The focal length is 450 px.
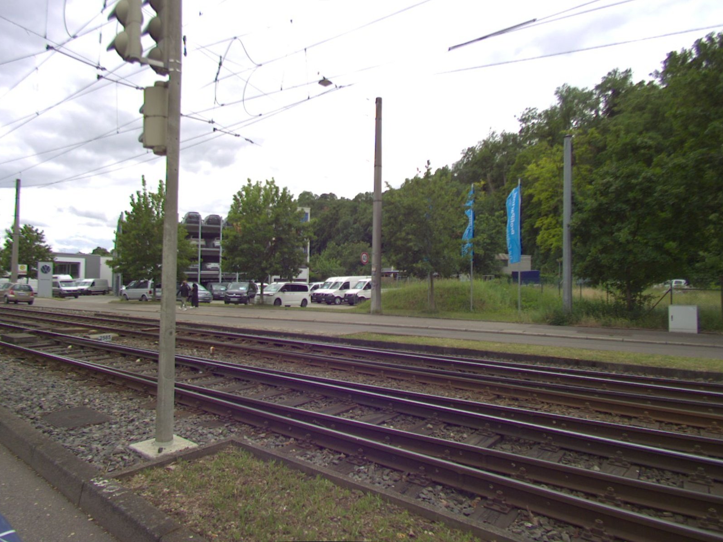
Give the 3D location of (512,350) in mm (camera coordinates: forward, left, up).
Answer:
(9668, -3126, -1607)

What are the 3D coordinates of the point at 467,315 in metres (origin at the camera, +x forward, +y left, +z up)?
(23.28, -5.29, -2.20)

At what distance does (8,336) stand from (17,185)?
38.9m

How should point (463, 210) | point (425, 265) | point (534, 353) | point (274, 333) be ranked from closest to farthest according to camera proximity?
1. point (534, 353)
2. point (274, 333)
3. point (425, 265)
4. point (463, 210)

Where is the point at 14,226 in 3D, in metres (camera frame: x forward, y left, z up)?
(40.32, 32.88, 4.04)

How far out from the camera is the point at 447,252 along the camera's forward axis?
2449cm

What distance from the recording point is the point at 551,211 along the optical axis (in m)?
73.7

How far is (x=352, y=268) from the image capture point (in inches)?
2800

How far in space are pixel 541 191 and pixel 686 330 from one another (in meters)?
62.9

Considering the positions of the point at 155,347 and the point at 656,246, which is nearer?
the point at 155,347

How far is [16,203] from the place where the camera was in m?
40.4

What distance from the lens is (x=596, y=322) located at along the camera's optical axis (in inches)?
735

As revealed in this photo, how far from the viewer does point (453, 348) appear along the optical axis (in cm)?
981

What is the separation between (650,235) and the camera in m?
17.6

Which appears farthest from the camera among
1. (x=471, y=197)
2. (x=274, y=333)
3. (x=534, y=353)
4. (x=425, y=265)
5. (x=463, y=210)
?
(x=471, y=197)

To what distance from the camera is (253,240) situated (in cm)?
2777

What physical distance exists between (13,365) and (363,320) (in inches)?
581

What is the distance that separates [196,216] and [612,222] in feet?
145

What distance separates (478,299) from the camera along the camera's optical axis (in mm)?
25864

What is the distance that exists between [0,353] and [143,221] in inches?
1064

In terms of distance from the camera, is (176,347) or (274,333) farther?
(274,333)

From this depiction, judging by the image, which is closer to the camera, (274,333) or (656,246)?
(274,333)

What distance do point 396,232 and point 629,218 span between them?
1004 cm
